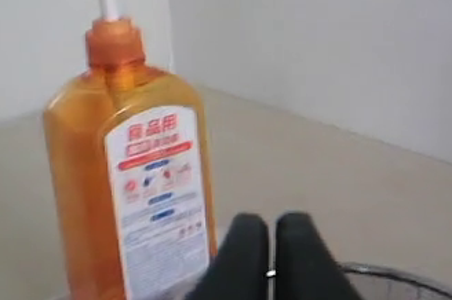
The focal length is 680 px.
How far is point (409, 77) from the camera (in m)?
0.821
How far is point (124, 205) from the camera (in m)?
0.421
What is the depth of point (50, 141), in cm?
44.4
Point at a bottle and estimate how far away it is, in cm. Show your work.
Position in the image: (126, 131)
Edges: (51, 166), (205, 142)
Apparent size = √((205 − 51)² + (166 − 142)²) = 156 px
Physical size ≈ 10.1 cm
Distance = focal length × physical size / apparent size = 680 × 10.1 / 156 = 44.0 cm
